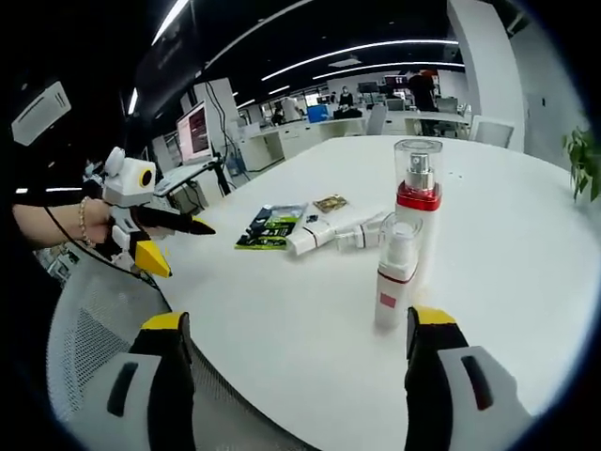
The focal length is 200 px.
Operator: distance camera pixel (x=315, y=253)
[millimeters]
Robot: Roughly 308mm.
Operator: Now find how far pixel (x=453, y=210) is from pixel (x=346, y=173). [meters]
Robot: It comes to 0.343m.
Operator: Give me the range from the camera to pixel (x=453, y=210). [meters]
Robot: Maybe 0.295m.
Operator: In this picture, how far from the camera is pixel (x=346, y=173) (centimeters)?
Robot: It's 57.3cm away.
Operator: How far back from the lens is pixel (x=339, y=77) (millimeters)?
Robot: 4540mm from the camera.
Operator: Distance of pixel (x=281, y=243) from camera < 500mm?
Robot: yes
